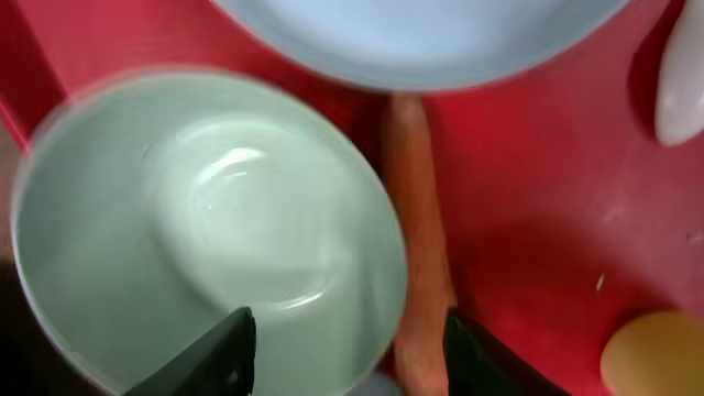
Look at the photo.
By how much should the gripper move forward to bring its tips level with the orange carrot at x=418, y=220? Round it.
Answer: 5 centimetres
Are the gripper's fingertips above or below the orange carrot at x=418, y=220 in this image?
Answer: below
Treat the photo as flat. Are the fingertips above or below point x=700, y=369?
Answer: above
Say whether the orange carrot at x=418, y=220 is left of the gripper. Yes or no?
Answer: no
